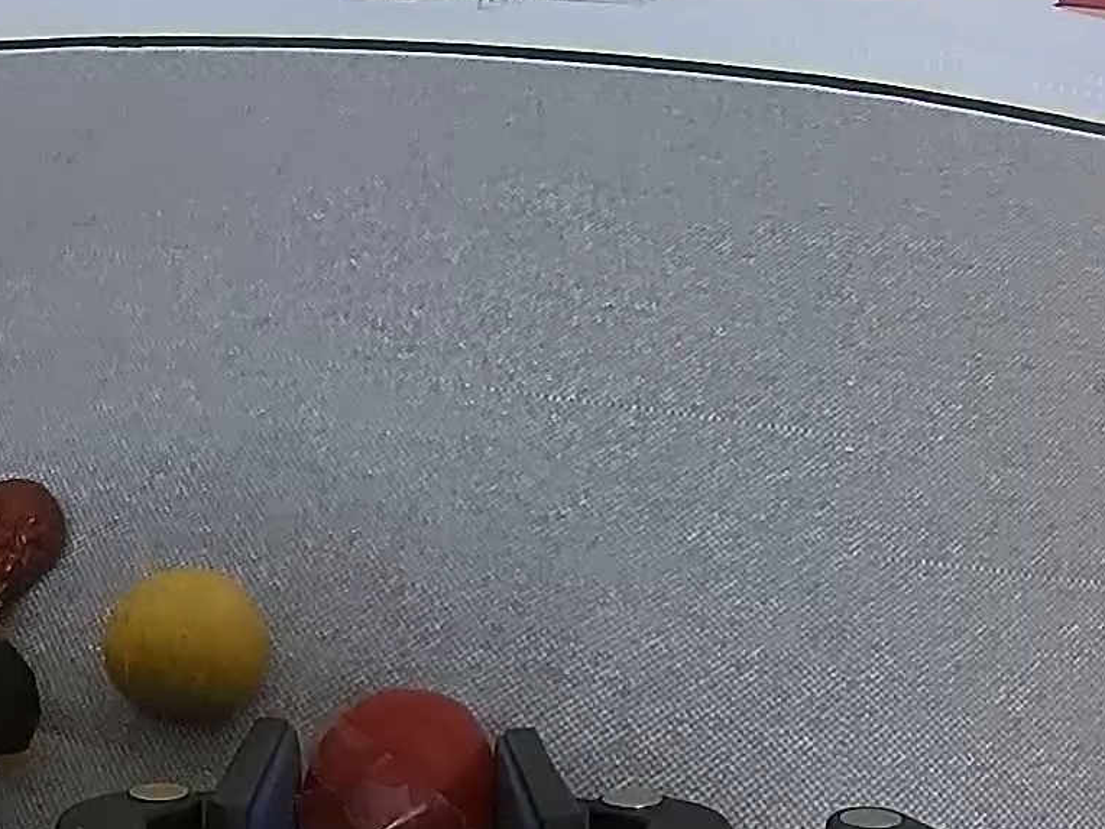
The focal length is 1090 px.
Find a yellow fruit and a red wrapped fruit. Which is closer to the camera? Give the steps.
Yellow fruit: at (185, 643), depth ≈ 17.4 cm
Red wrapped fruit: at (398, 802), depth ≈ 13.0 cm
Compare the depths: 13.0 < 17.4
Closer: red wrapped fruit
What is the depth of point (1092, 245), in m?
0.219
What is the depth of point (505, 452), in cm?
21.0
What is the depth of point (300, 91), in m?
0.281
